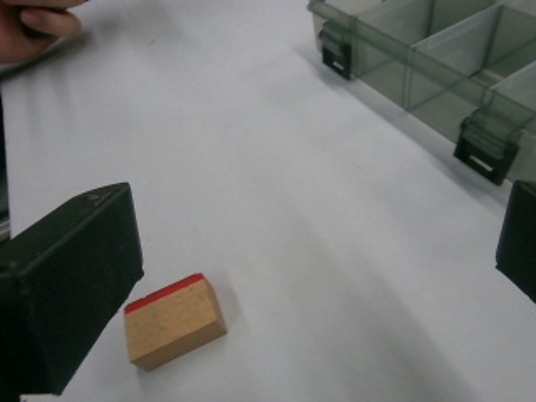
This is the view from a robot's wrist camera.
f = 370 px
Q: How wide is the block located at (x=175, y=322) where the fingers would close on it?
A: roughly 0.037 m
